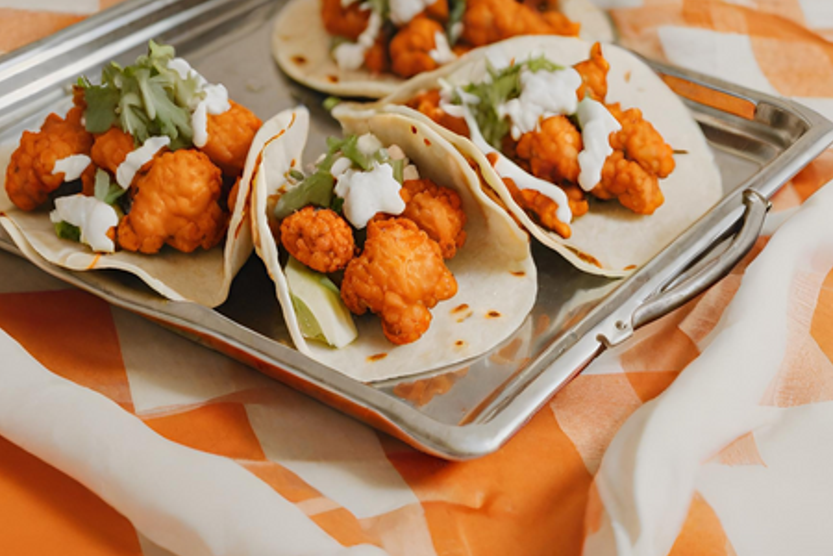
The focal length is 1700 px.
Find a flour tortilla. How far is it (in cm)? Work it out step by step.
Location: (602, 221)
Endpoints: (417, 76), (706, 210)
Apparent size = √((706 − 417)² + (210 − 76)²) = 319 px
Actual size ≈ 13.6 cm
Distance from the camera = focal length × actual size / apparent size = 1700 × 13.6 / 319 = 72.5 cm
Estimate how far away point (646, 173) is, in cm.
70.4
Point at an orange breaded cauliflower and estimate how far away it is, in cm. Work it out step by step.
Location: (398, 278)
Endpoints: (389, 217), (408, 343)
Apparent size = √((408 − 389)² + (343 − 217)²) = 127 px
Actual size ≈ 4.7 cm
Distance from the camera = focal length × actual size / apparent size = 1700 × 4.7 / 127 = 62.9 cm
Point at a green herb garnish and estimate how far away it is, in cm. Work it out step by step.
Location: (143, 99)
Endpoints: (86, 99), (193, 99)
Apparent size = 193 − 86 = 107 px
Actual size ≈ 4.3 cm
Distance from the camera = focal length × actual size / apparent size = 1700 × 4.3 / 107 = 68.3 cm
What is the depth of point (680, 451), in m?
0.566
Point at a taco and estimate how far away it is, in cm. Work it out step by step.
Location: (569, 143)
Endpoints: (339, 106), (709, 206)
Apparent size = √((709 − 339)² + (206 − 106)²) = 383 px
Actual size ≈ 16.1 cm
Distance from the camera = focal length × actual size / apparent size = 1700 × 16.1 / 383 = 71.5 cm
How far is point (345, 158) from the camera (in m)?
0.665
